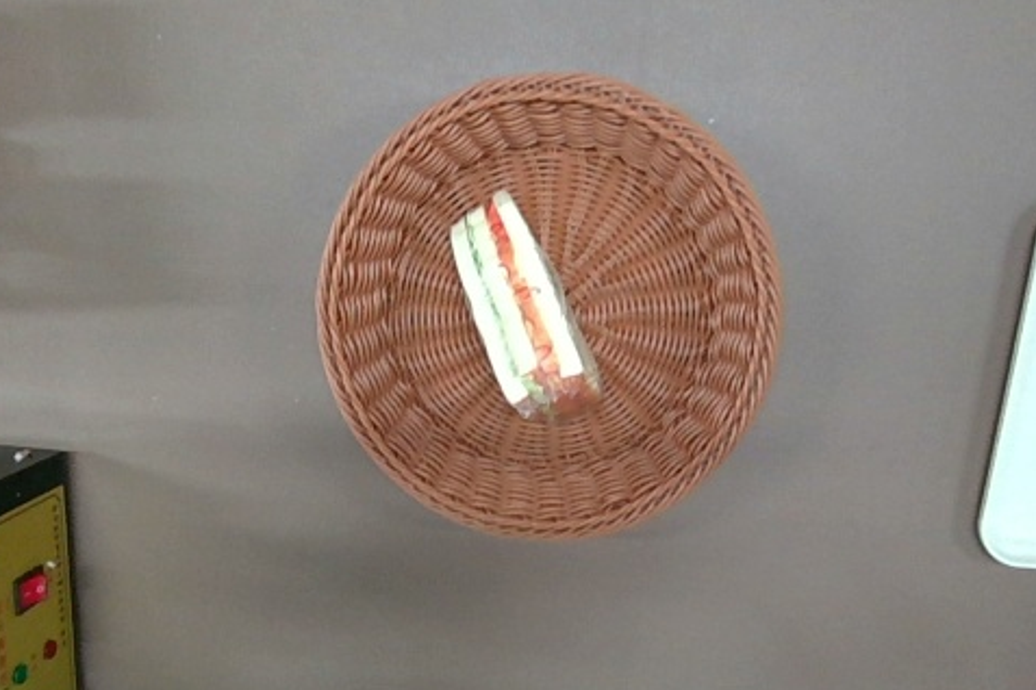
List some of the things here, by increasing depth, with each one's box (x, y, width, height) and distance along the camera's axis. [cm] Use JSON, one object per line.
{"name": "packaged bread", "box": [450, 191, 152, 228], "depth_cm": 46.9}
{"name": "brown wicker basket", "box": [319, 74, 463, 464], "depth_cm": 55.7}

